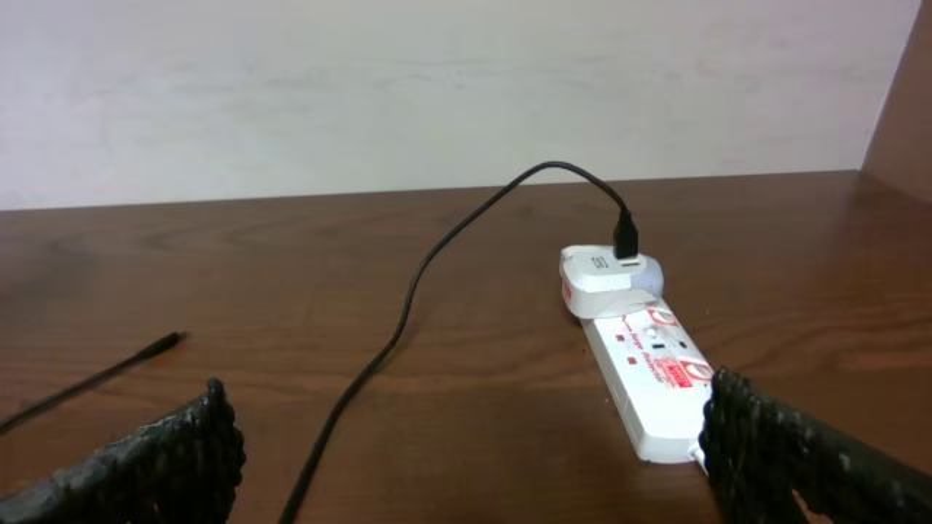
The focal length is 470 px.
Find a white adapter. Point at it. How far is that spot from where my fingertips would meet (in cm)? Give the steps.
Where the fingertips would meet: pixel (460, 433), depth: about 9.5 cm
White adapter: pixel (656, 368), depth: about 29.6 cm
Forward = object depth - fingertip depth = 29.6 - 9.5 = 20.1 cm
Right of the fingertips: about 12.2 cm
Down from the fingertips: about 3.4 cm
Distance = sqrt(forward^2 + right^2 + down^2) = sqrt(20.1^2 + 12.2^2 + 3.4^2) = 23.8 cm
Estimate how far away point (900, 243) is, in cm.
46.1
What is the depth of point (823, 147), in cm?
61.3
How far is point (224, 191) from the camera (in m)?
0.609
